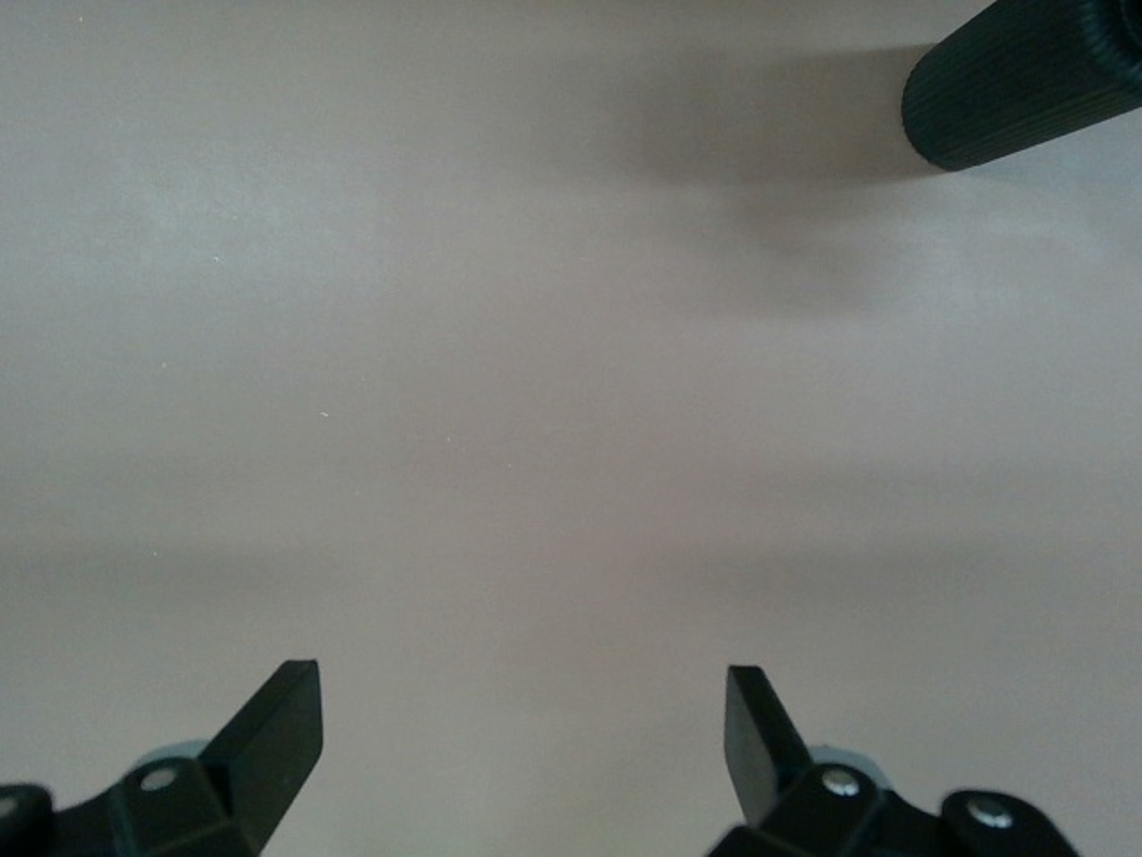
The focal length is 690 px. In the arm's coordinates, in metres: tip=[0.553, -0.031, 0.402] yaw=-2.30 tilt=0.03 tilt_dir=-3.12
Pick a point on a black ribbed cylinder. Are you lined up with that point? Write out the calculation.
Black ribbed cylinder: pixel (1037, 70)
Spot straight below the gripper: (548, 438)
Error right in the image ~ 0.271 m
Error up in the image ~ 0.223 m
Image right, in the arm's axes = (cos(yaw), sin(yaw)) = (cos(-2.30), sin(-2.30)) = (-0.666, -0.746)
Image up, in the arm's axes = (-sin(yaw), cos(yaw)) = (0.746, -0.666)
Move = error right * image right + error up * image up = 0.271 * (-0.666, -0.746) + 0.223 * (0.746, -0.666) = (-0.014, -0.351) m
Target = tip + move = (0.553, -0.031) + (-0.014, -0.351) = (0.539, -0.382) m
Distance to move = sqrt((-0.014)**2 + (-0.351)**2) = 0.351 m
Lined up (within 0.02 m)? 0.351 >= 0.02, so no
